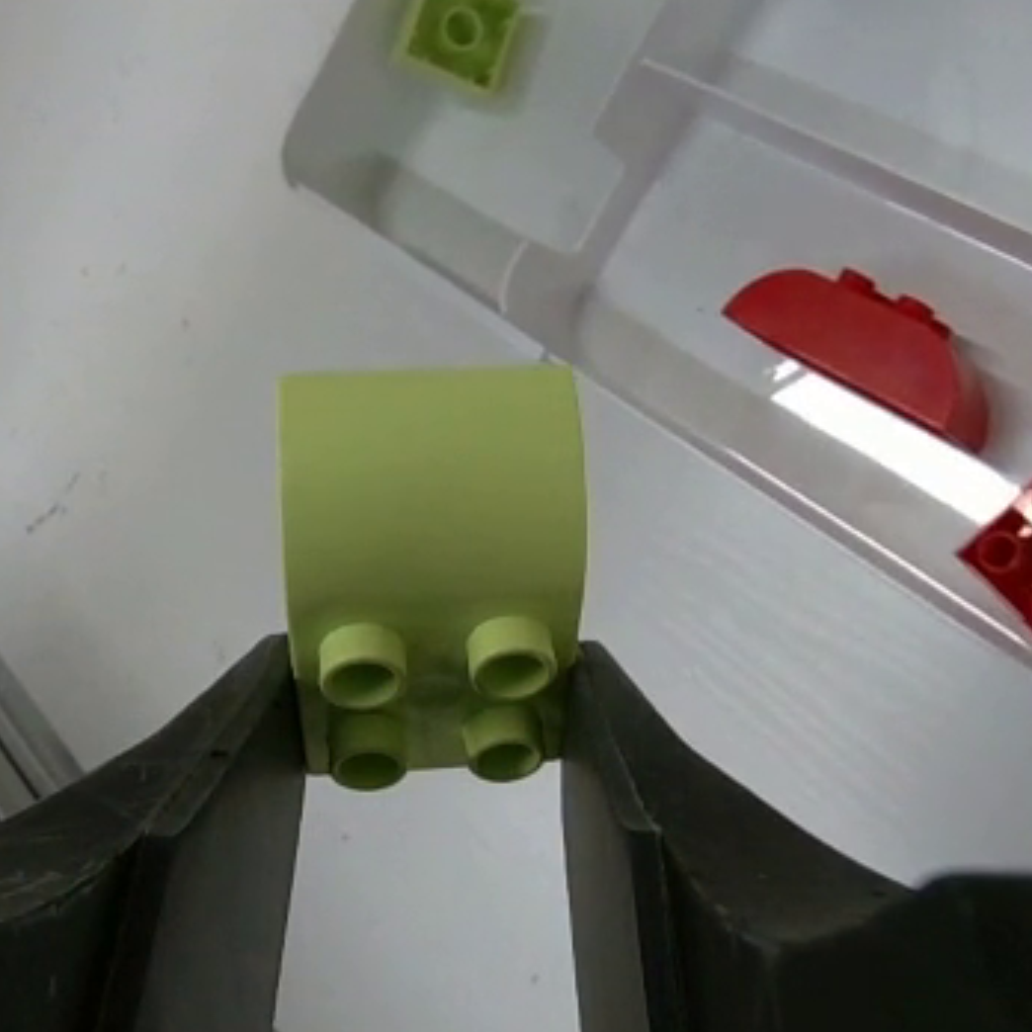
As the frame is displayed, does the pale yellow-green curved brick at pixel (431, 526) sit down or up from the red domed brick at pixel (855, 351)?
down
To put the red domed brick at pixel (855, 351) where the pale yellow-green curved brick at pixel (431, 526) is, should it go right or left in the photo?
left
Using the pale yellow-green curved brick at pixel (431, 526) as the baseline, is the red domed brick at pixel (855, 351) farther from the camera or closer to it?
farther
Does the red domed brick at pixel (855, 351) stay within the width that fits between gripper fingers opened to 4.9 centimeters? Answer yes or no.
yes
